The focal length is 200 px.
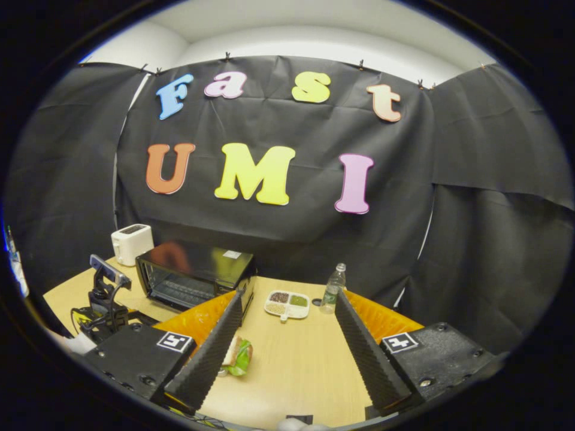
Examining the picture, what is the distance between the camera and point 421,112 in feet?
2.330

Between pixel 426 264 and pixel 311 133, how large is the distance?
0.903 m

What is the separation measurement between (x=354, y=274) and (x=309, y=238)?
0.318m

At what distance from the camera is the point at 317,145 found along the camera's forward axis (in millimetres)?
784

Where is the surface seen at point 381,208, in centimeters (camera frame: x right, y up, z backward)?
(43.3, 4.1, -80.5)

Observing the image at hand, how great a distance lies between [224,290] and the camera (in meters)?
0.420

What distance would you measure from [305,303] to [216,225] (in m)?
0.544

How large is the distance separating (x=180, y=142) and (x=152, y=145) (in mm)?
185

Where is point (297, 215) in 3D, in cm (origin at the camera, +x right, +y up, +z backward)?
(4.3, -0.2, -82.7)

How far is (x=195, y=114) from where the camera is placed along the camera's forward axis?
742 mm

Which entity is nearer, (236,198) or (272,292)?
(272,292)

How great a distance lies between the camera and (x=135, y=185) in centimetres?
78.7

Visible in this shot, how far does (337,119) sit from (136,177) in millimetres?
1078

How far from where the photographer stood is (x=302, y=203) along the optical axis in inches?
32.24

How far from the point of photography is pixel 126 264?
2.011 feet

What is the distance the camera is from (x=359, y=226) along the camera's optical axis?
2.702 ft

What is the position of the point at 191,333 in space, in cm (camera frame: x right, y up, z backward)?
(-5.1, -7.1, -7.4)

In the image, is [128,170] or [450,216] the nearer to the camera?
[450,216]

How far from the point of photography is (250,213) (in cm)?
83.4

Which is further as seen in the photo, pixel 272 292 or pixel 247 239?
pixel 247 239

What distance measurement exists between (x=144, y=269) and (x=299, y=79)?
111.7 cm
